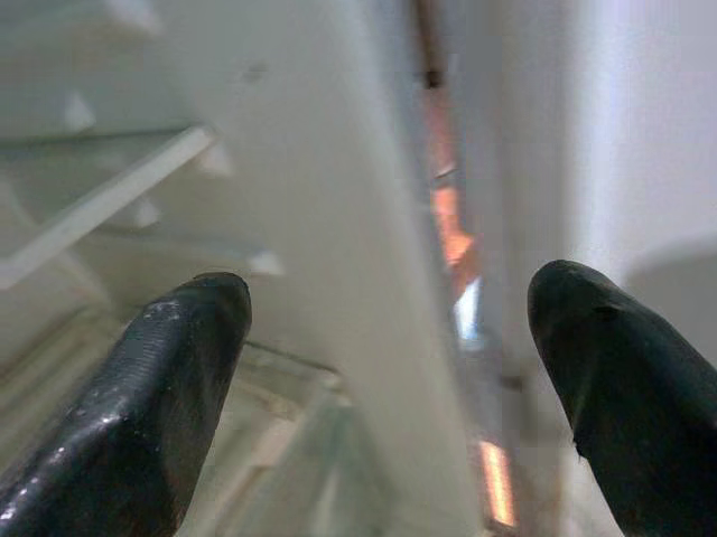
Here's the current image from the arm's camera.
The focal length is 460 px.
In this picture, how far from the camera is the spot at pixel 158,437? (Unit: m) 0.060
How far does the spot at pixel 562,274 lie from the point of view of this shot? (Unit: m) 0.093
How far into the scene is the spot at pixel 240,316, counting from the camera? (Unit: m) 0.093
